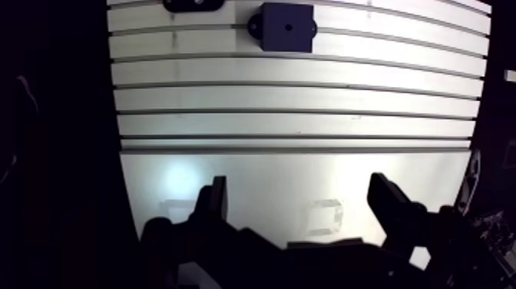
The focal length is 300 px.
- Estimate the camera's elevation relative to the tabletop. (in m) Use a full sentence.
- The camera is 0.512 metres above the tabletop.
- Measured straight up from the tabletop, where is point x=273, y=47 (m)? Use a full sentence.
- Relative to the tabletop, the height of point x=273, y=47 is 0.072 metres.
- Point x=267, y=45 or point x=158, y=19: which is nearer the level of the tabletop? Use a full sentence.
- Of point x=267, y=45 and point x=158, y=19, point x=158, y=19 is lower.
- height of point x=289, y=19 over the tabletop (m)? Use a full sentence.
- Measured up from the tabletop, point x=289, y=19 is at 0.072 metres.
